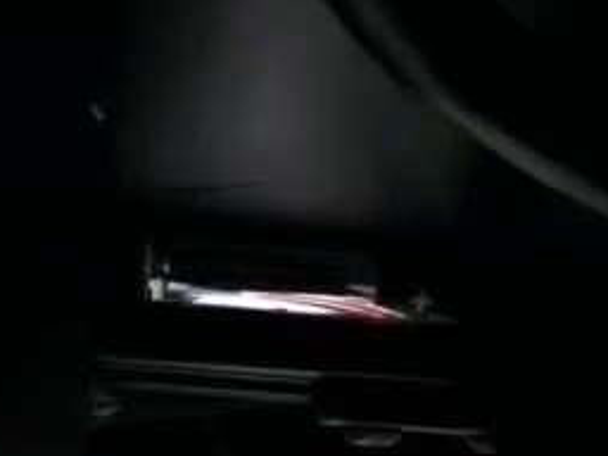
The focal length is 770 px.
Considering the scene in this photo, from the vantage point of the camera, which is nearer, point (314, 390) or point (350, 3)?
point (350, 3)

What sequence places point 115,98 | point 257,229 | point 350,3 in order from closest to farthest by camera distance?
point 350,3, point 115,98, point 257,229

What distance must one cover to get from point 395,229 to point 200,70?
0.121 feet

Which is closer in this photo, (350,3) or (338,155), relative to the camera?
(350,3)

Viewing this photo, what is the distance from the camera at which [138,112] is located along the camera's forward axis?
0.284 feet

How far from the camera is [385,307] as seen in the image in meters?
0.110

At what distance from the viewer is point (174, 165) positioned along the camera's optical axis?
94mm

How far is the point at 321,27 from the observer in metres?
0.077

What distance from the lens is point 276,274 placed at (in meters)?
0.108

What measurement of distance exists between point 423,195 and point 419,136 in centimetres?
1.1

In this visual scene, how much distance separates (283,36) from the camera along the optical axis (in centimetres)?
7.8

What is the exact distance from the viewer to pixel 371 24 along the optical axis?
0.065 metres

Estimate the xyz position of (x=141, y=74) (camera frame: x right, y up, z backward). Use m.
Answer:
(-0.018, 0.017, -0.082)

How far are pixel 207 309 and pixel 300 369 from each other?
0.015 metres

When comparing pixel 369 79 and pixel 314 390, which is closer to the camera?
pixel 369 79

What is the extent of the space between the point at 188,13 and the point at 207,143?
0.064 ft

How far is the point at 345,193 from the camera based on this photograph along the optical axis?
99 mm

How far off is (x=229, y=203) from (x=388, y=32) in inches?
1.62

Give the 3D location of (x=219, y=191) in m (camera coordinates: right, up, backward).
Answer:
(-0.011, 0.005, -0.098)

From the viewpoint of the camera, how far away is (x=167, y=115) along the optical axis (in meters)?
0.087

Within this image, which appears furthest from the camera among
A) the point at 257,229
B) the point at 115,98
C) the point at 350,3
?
the point at 257,229

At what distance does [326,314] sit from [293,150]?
0.088ft

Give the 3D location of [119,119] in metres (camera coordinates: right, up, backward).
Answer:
(-0.022, 0.013, -0.088)
